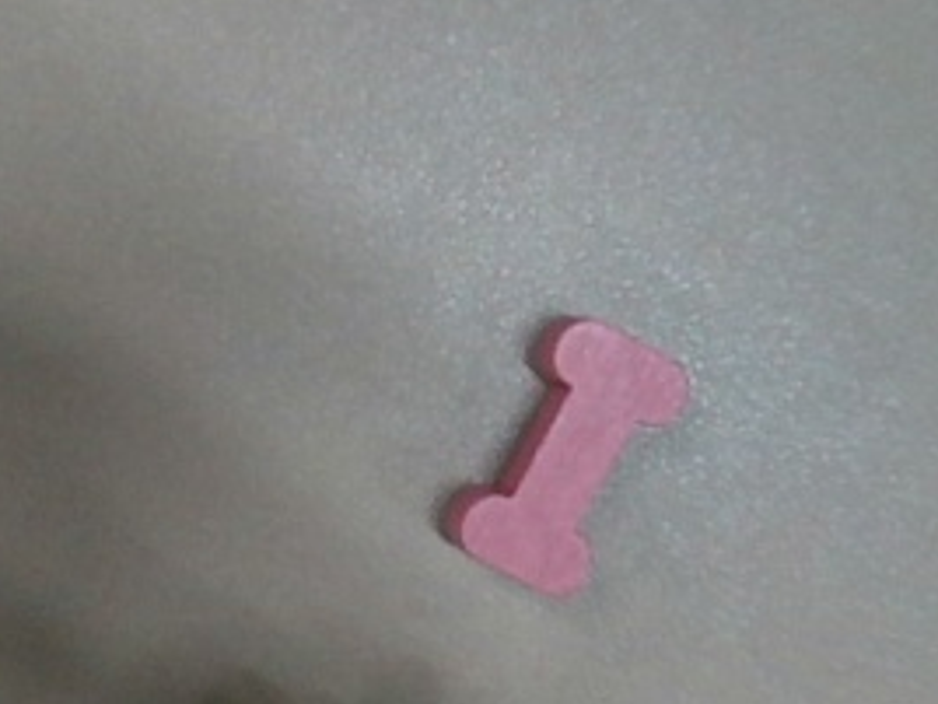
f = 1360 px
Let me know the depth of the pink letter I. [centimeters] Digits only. 15.8
